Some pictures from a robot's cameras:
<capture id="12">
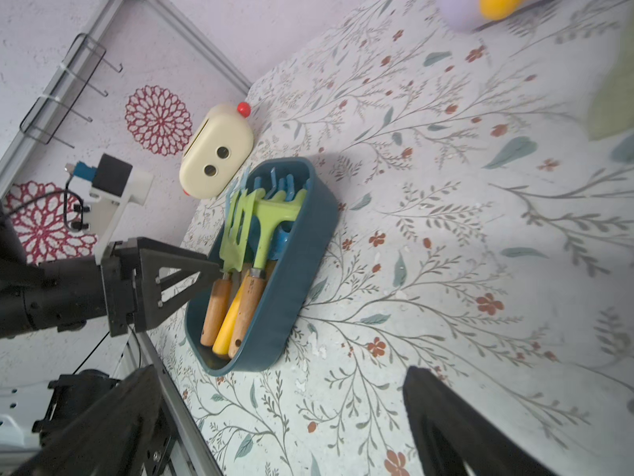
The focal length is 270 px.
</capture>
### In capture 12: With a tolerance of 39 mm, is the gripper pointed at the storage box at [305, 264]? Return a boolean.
false

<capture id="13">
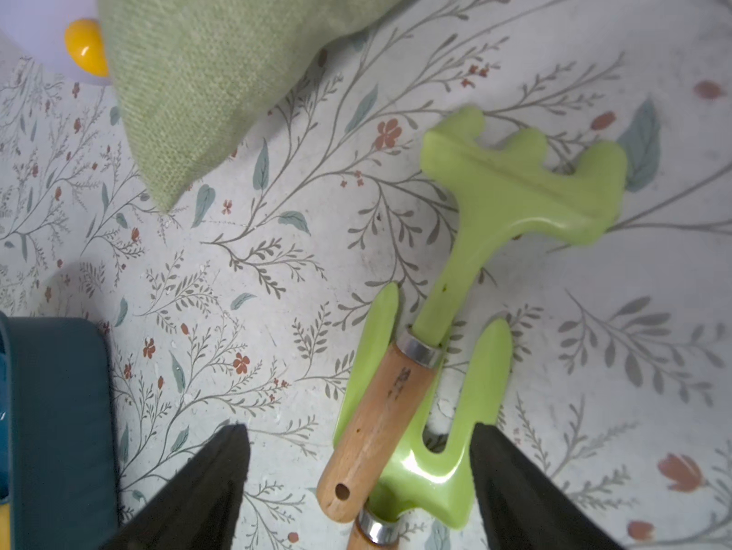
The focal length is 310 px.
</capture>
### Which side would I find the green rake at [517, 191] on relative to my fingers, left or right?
right

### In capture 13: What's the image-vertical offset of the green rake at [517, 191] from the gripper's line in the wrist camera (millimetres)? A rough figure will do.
up: 61 mm

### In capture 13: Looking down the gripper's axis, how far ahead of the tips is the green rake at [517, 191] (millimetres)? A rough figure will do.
about 52 mm

